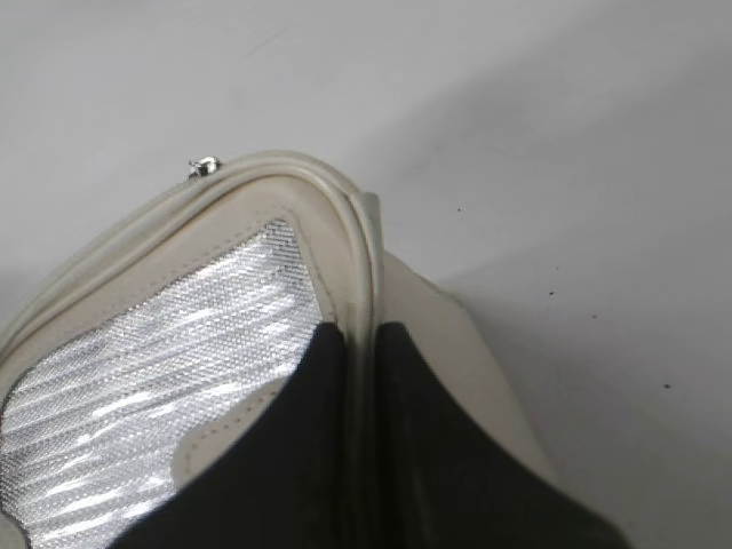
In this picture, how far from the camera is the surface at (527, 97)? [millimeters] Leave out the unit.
278
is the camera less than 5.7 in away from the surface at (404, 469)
yep
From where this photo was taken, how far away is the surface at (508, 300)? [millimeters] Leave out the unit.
252
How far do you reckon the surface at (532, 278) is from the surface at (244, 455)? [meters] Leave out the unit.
0.199
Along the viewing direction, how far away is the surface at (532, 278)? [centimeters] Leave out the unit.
25.1
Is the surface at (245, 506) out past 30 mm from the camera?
yep
